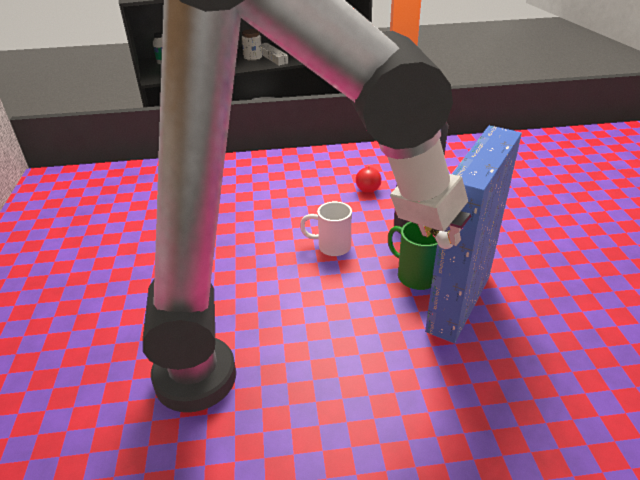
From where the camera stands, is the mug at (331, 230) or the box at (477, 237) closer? box
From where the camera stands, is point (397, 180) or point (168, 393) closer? point (397, 180)
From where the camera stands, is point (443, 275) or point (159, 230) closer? point (159, 230)
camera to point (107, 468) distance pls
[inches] 28.8
